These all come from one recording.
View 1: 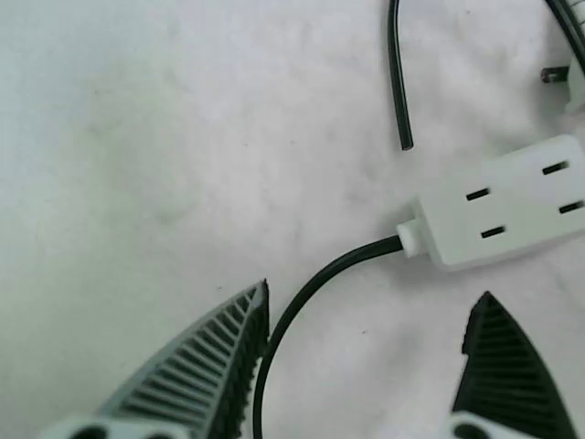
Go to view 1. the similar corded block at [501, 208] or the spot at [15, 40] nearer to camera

similar corded block at [501, 208]

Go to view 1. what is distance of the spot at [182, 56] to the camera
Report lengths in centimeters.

16.2

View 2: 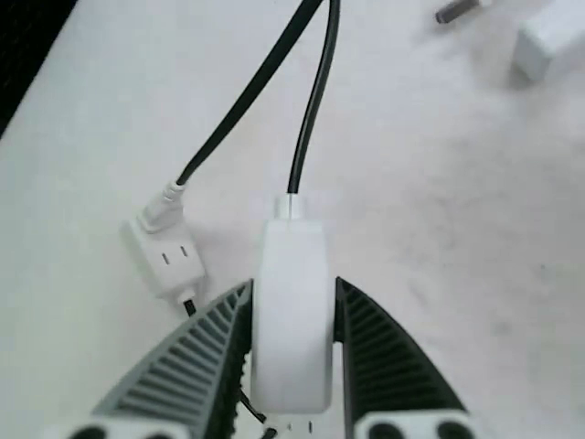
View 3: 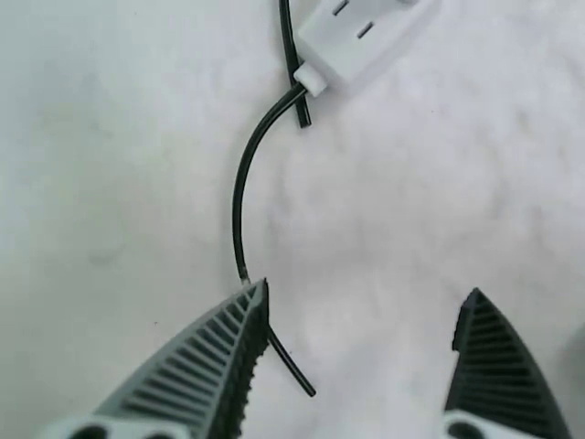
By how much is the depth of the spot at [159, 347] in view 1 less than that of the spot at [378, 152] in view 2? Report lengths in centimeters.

5.8

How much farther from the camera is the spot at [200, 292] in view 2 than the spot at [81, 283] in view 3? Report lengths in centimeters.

8.4

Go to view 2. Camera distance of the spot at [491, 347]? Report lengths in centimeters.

20.9

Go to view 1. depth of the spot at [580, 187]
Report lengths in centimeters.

11.6

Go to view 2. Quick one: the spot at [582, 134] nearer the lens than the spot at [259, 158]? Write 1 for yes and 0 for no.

1

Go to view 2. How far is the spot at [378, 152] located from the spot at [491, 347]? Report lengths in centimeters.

11.4

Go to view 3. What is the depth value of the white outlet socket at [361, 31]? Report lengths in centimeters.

13.5

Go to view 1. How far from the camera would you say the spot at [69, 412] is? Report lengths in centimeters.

16.6

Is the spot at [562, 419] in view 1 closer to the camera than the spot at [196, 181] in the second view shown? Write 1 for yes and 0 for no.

1

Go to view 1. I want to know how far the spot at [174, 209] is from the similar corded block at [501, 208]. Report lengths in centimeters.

11.3

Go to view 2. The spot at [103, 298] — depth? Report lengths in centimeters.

27.8

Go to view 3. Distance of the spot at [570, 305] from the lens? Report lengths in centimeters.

14.4

